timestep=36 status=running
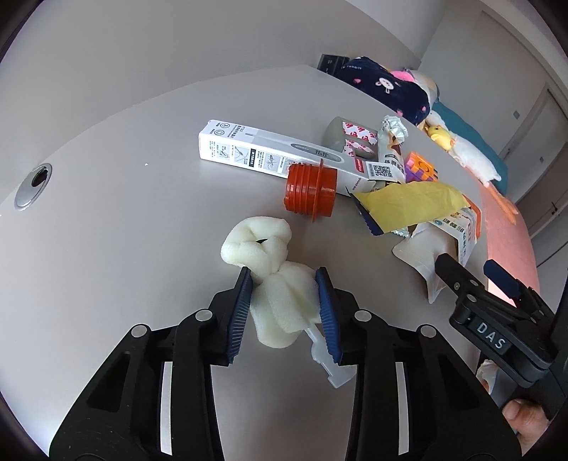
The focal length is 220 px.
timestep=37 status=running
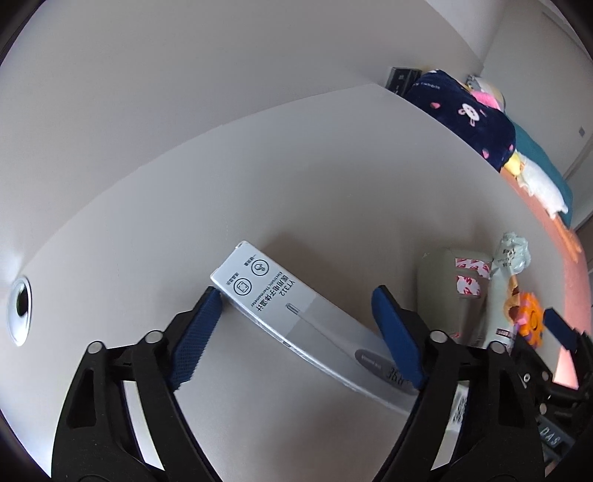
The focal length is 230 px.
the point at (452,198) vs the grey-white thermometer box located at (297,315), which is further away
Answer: the point at (452,198)
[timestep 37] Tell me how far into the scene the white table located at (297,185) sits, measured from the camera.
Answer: around 17.2 cm
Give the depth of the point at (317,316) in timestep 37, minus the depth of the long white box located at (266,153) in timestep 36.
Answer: -6.4 cm
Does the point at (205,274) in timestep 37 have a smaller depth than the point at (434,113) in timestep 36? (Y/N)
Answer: Y
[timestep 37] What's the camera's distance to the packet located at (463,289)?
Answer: around 10.9 cm
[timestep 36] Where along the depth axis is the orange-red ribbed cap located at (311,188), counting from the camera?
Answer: around 13.3 cm
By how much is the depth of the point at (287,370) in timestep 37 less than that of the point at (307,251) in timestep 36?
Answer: 4.4 cm
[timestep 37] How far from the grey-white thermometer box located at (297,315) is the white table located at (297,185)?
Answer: around 10.4 cm
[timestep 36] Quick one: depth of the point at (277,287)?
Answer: around 10.9 cm
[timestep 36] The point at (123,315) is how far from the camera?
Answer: around 9.4 cm
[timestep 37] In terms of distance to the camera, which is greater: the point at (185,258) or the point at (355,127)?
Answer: the point at (355,127)
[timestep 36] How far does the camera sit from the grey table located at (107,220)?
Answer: around 12.1 cm
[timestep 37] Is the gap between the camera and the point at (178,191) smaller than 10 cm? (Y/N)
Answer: N
